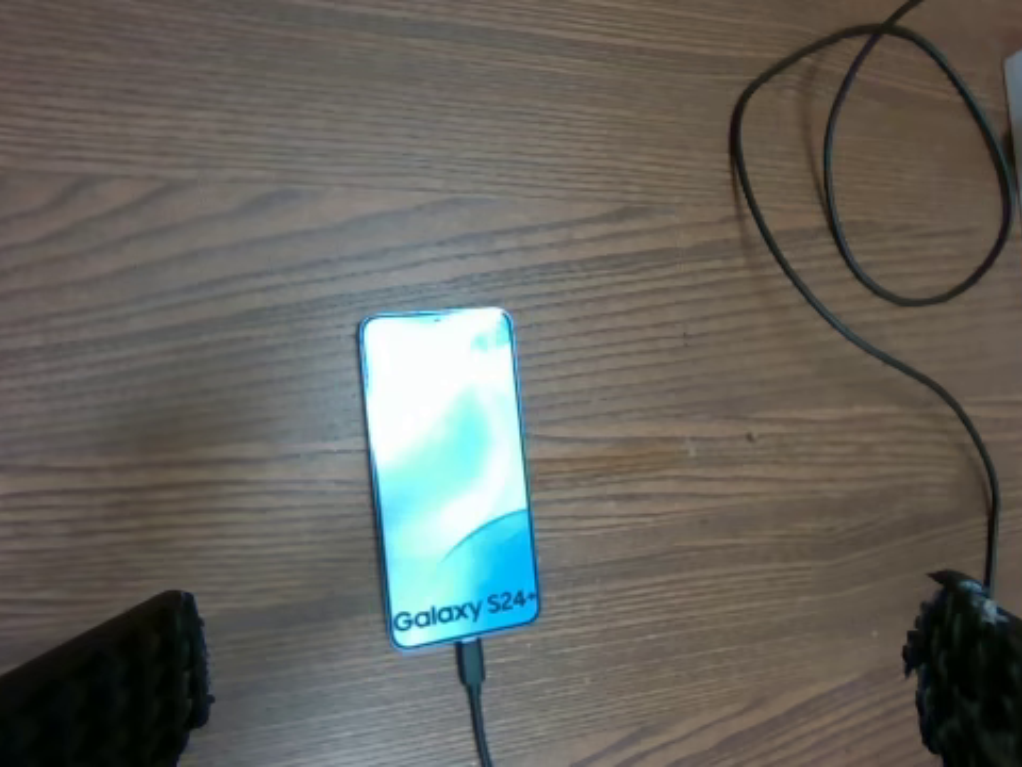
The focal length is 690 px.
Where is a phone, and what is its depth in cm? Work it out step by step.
Location: (441, 369)
Opposite edges: (433, 311), (465, 638)
Apparent size = √((465 - 433)² + (638 - 311)²) = 329 px
Actual size ≈ 15.8 cm
Depth = focal length × actual size / apparent size = 690 × 15.8 / 329 = 33.1 cm
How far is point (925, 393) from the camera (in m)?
0.458
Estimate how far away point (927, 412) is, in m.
0.457
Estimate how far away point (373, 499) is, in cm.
32.9
